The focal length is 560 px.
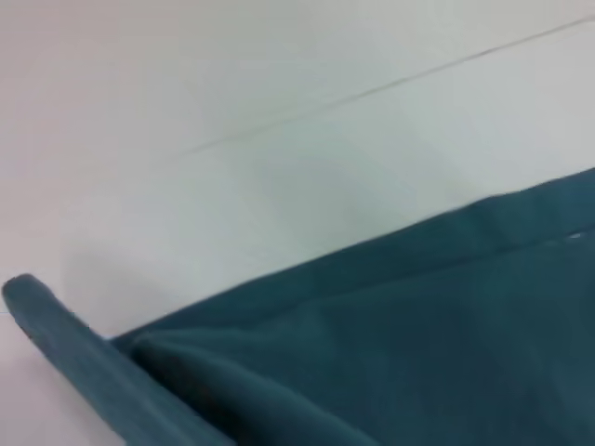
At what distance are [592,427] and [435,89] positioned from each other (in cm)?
28.5

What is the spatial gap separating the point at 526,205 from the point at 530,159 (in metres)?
0.051

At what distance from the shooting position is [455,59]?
511mm

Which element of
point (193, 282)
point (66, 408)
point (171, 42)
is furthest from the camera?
point (171, 42)

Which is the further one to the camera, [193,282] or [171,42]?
[171,42]

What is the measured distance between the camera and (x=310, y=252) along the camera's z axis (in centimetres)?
36.9

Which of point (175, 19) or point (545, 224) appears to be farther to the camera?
point (175, 19)

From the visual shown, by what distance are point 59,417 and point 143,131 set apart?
0.211 metres

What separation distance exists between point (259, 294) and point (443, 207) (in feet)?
0.496

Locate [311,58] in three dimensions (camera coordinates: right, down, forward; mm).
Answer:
(18, -146, 492)

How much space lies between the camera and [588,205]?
0.417 m

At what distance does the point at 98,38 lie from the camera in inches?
18.83

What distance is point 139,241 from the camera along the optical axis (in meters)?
0.361

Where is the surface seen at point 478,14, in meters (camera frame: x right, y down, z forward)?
(0.184, -0.209, 0.562)

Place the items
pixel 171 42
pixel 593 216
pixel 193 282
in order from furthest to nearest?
pixel 171 42, pixel 593 216, pixel 193 282

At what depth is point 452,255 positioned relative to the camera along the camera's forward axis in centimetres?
37.8

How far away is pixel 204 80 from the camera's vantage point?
46.0cm

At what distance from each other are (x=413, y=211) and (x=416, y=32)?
8.63 inches

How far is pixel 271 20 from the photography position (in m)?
0.520

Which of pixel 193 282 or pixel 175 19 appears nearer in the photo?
pixel 193 282

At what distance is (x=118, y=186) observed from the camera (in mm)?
385

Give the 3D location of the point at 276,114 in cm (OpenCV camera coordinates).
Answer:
(-1.2, -8.8, 44.4)

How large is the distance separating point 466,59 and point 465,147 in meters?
0.115
